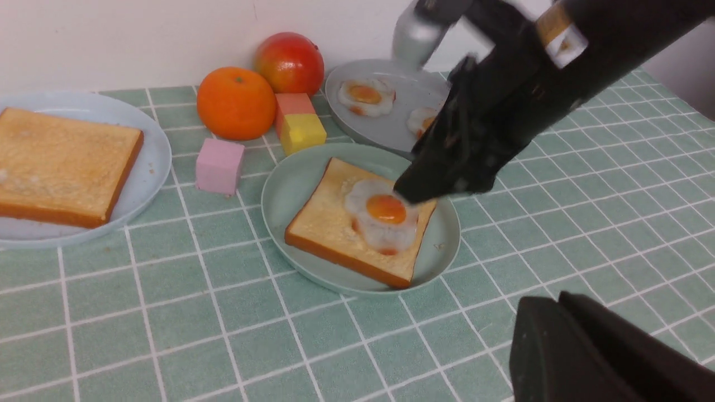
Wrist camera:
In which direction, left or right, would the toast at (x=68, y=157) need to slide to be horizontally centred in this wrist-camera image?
Right.

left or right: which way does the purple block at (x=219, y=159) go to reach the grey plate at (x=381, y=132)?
Right.

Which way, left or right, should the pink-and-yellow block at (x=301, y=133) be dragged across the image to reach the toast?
Left.

